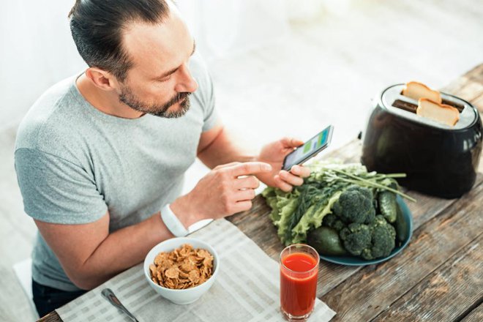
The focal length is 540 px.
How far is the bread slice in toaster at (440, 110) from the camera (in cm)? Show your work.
Edge pixels: (417, 105), (459, 118)
Actual size: about 11.4 cm
Size in pixels = sqrt((459 - 417)^2 + (118 - 105)^2) = 44 px
Distance from the camera = focal length * actual size / size in pixels = 540 * 11.4 / 44 = 139.9 cm
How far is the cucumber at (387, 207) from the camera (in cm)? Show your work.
Edge pixels: (387, 191), (391, 223)
Actual size: about 8.0 cm
Size in pixels = sqrt((391 - 387)^2 + (223 - 191)^2) = 32 px
Distance from the camera = focal length * actual size / size in pixels = 540 * 8.0 / 32 = 135.0 cm
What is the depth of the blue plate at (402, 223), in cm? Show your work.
Edge pixels: (325, 261), (405, 200)
Actual size: about 23.8 cm
Size in pixels = sqrt((405 - 325)^2 + (261 - 200)^2) = 101 px
Distance from the camera = focal length * actual size / size in pixels = 540 * 23.8 / 101 = 127.2 cm
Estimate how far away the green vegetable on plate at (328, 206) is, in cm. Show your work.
Edge pixels: (265, 199), (413, 200)
Actual size: about 35.8 cm
Size in pixels = sqrt((413 - 265)^2 + (200 - 199)^2) = 148 px
Distance from the camera = focal length * actual size / size in pixels = 540 * 35.8 / 148 = 130.6 cm
